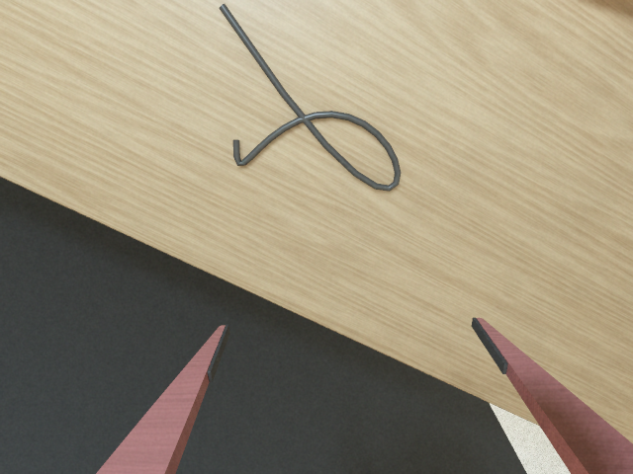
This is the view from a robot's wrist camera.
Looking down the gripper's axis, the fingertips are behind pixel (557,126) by 18 centimeters.
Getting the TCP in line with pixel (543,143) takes 17 centimeters right and 5 centimeters up.
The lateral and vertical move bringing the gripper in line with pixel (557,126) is 18 centimeters right and 6 centimeters up.
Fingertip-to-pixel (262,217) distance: 19 centimeters.
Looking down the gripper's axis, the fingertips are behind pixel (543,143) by 18 centimeters.
